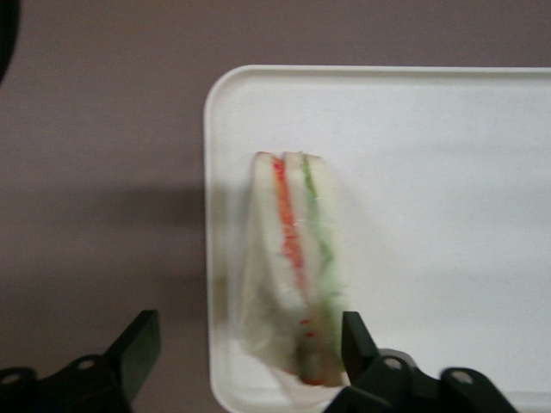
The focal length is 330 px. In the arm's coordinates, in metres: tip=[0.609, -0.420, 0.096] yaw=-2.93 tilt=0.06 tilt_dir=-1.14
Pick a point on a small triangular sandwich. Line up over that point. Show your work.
Small triangular sandwich: pixel (293, 268)
Where the gripper would land: (257, 296)
Offset right in the picture: about 0.020 m
Offset up in the picture: about 0.019 m
Picture right, in the arm's axes = (cos(yaw), sin(yaw)) = (cos(-2.93), sin(-2.93)) = (-0.978, -0.210)
Picture up, in the arm's axes = (-sin(yaw), cos(yaw)) = (0.210, -0.978)
Move = offset right * picture right + offset up * picture up = 0.020 * (-0.978, -0.210) + 0.019 * (0.210, -0.978) = (-0.016, -0.023) m
Target = tip + move = (0.609, -0.420) + (-0.016, -0.023) = (0.593, -0.443) m
Distance to move = sqrt((-0.016)^2 + (-0.023)^2) = 0.028 m
Lined up before moving (within 0.02 m)? 0.028 >= 0.02, so no
